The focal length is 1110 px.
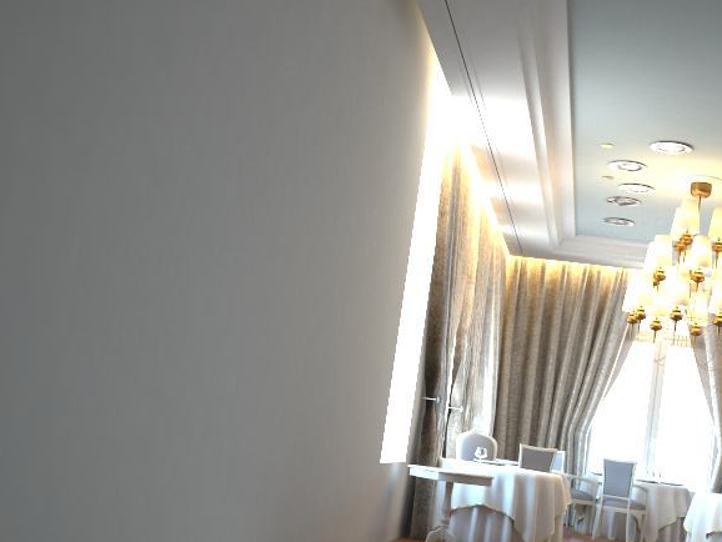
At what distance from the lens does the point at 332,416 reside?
7712 mm

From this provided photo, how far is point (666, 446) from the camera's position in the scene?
2320 cm

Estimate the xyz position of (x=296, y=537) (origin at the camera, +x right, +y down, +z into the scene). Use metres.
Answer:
(-0.41, 1.71, 7.10)

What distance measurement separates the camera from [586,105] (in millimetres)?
10374

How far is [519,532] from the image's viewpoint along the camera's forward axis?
1111 centimetres

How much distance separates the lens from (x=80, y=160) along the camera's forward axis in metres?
3.72

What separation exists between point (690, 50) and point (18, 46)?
257 inches

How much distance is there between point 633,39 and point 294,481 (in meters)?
4.37

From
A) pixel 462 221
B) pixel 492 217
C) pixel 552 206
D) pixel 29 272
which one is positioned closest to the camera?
pixel 29 272

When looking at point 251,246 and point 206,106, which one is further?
point 251,246

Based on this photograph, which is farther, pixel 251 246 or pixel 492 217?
pixel 492 217

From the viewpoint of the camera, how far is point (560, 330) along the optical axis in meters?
17.3

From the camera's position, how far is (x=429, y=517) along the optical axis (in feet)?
36.9

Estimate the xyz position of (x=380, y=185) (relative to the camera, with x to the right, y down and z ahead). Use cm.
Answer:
(15, -65, 839)

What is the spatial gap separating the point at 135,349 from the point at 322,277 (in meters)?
2.78

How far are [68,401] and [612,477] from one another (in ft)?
38.6

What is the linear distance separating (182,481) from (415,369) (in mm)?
6316

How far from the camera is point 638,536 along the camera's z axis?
1505 cm

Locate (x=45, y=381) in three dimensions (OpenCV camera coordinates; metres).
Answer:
(-1.02, 0.36, 3.65)

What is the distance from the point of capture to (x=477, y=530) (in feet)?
36.3

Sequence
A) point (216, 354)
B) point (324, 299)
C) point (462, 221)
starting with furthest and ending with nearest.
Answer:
point (462, 221) → point (324, 299) → point (216, 354)

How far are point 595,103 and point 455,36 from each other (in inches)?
93.1

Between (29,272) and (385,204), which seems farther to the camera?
(385,204)
